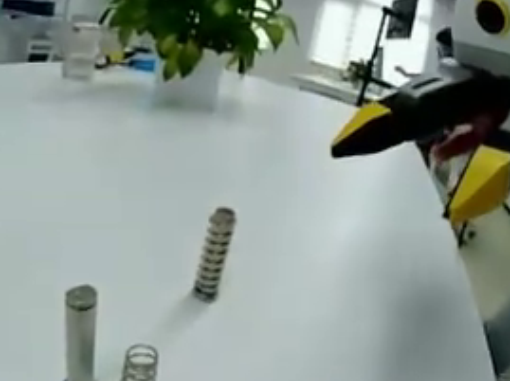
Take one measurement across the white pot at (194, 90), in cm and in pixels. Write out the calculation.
Actual size ~ 13.2 cm
Edge pixels: (156, 80), (220, 80)
Apparent size = 220 - 156 = 64 px
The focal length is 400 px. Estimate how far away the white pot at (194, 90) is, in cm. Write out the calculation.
Depth = focal length * actual size / apparent size = 400 * 13.2 / 64 = 82.5 cm
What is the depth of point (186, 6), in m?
0.673
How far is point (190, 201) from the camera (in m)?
0.376
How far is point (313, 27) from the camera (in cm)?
477.1
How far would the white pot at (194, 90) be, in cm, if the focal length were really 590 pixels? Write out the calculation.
Depth = focal length * actual size / apparent size = 590 * 13.2 / 64 = 121.7 cm
